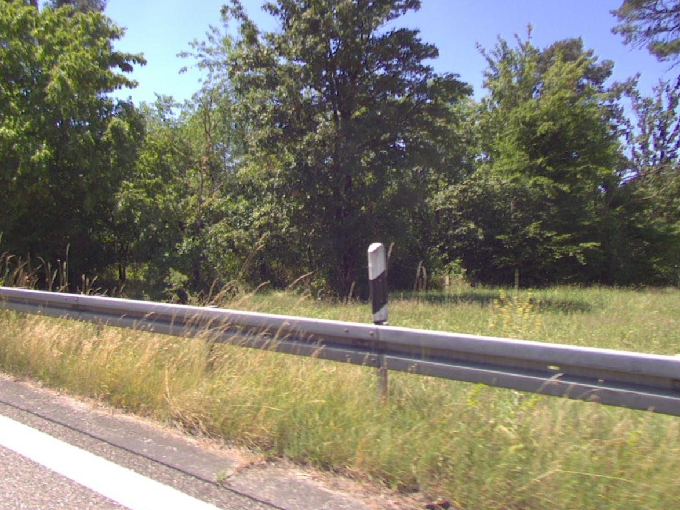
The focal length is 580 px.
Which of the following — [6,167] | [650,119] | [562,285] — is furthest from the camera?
[650,119]

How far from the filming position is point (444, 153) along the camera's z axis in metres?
14.6

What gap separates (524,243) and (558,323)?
38.1ft

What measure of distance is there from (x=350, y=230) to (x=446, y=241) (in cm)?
1001

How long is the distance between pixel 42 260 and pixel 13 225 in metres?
1.79

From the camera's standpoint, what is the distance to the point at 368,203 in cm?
1410

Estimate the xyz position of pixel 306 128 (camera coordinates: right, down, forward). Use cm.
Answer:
(-80, -292, 1361)

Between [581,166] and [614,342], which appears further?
[581,166]

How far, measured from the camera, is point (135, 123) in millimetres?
13542

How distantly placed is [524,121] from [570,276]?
563 centimetres

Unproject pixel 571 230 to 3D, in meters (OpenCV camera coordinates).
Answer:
(8.27, -0.88, 21.70)

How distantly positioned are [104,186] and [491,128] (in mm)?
18146

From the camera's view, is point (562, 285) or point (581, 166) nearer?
point (562, 285)

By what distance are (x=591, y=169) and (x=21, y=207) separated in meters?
17.9

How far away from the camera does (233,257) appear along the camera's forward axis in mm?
12080

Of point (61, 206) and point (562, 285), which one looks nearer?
point (61, 206)

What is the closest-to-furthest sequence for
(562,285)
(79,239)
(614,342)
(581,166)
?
(614,342) < (79,239) < (562,285) < (581,166)

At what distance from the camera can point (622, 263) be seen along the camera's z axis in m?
22.6

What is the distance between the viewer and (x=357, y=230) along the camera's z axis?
47.9 ft

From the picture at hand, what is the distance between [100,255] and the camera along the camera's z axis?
1471 cm

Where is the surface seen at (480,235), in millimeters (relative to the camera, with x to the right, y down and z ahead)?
(4781, -661, 20483)

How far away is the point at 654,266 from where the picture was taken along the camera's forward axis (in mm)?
22756

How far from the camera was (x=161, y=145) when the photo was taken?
15.2 meters
